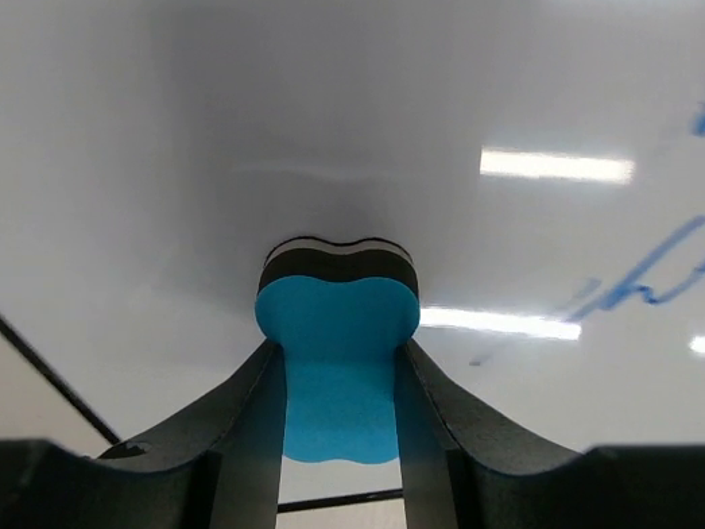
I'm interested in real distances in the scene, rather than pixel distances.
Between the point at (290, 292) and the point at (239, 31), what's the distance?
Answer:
That's roughly 6.0 centimetres.
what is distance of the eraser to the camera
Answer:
14.2 centimetres, roughly.
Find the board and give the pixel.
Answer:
(318, 115)
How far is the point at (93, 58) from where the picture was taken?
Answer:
12.2 centimetres or so.
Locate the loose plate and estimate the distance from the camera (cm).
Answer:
I can't see the loose plate here.
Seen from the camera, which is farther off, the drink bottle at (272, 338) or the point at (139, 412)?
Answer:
This photo doesn't show any drink bottle.
